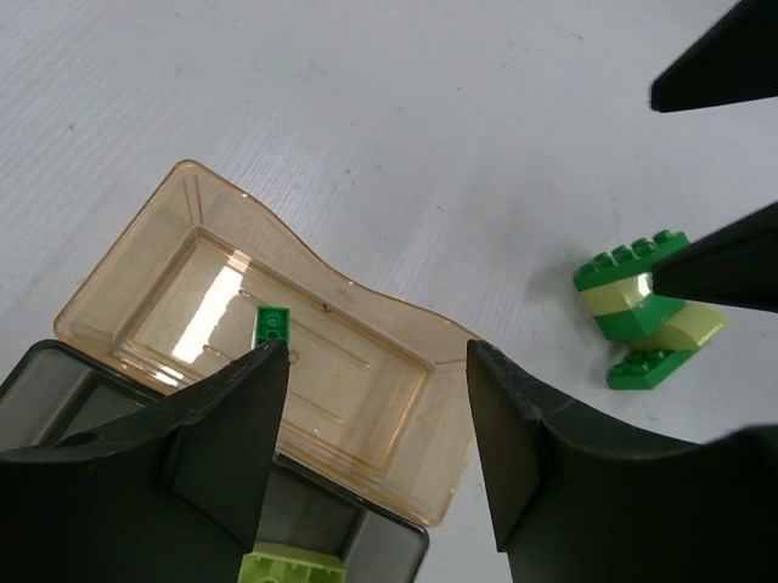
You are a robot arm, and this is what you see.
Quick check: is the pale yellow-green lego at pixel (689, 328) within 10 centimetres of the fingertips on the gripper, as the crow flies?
No.
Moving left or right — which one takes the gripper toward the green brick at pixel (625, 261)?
Right.
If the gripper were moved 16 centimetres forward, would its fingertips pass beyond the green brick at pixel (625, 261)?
Yes.
